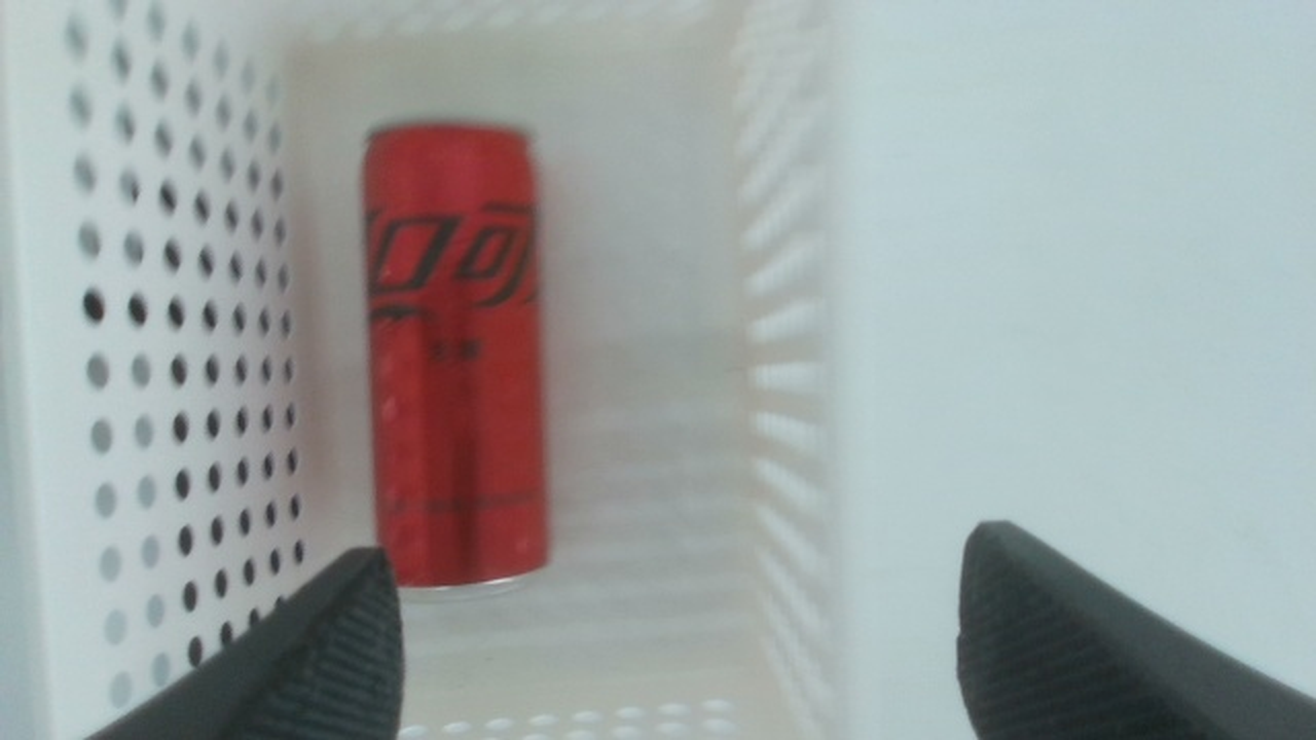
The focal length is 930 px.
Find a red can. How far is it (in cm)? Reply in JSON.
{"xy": [455, 350], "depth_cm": 26.1}
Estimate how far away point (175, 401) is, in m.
0.25
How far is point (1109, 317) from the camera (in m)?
0.34
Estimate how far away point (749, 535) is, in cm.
32.5
